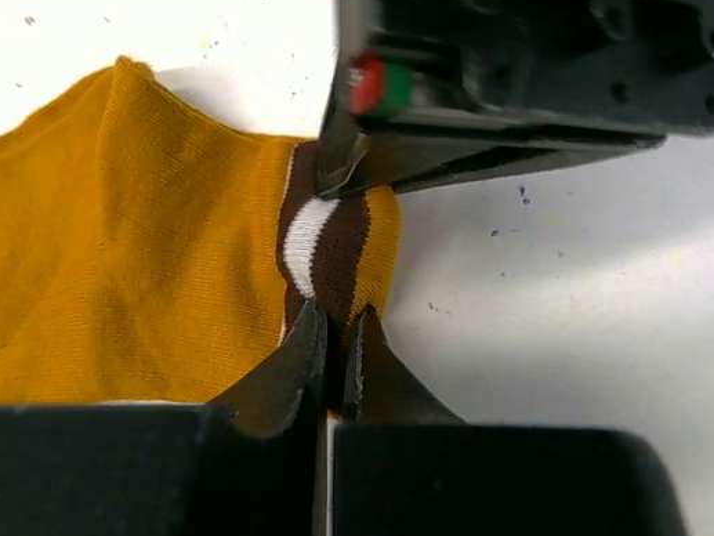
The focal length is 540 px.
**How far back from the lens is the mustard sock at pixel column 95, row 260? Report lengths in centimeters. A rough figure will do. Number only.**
15

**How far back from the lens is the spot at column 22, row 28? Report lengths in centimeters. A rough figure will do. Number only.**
18

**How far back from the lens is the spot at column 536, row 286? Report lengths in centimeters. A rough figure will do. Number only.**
17

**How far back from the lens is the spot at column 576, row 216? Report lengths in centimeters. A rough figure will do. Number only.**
17

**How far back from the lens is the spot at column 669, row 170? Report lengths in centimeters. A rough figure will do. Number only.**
17

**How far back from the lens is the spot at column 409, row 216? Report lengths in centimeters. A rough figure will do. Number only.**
17

